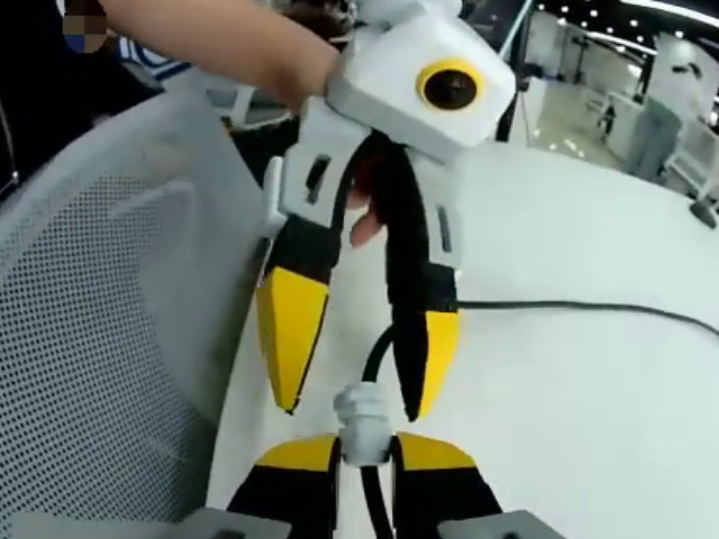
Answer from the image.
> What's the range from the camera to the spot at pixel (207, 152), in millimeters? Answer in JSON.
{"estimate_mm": 262}
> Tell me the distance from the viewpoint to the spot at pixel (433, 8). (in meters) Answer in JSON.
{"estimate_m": 0.106}
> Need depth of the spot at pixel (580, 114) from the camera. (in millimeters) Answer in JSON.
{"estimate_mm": 3561}
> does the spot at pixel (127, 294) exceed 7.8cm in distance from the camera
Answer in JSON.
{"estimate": true}
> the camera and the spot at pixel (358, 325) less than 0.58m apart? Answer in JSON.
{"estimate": true}
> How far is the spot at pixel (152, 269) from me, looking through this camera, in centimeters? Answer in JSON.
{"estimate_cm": 19.5}
